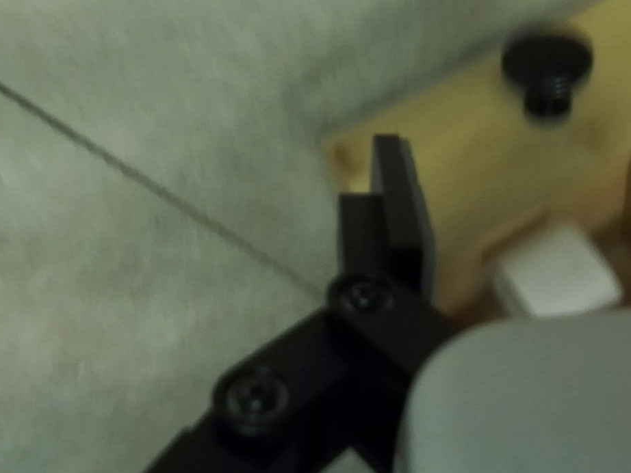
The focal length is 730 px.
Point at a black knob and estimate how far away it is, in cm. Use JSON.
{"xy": [549, 61], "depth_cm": 24.9}
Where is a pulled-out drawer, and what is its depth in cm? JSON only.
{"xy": [461, 133], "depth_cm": 26.9}
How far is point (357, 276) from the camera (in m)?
0.111
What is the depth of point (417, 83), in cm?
30.0
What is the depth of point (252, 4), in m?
0.244
